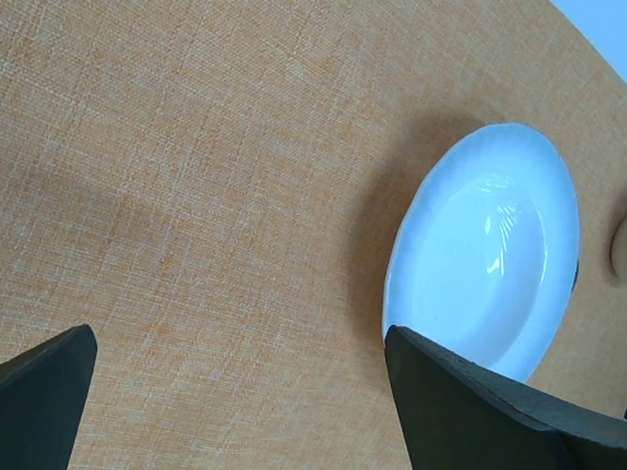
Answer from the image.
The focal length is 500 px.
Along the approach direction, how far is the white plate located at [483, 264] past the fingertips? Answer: 16.2 cm
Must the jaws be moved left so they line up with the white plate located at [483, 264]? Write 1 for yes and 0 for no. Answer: 0
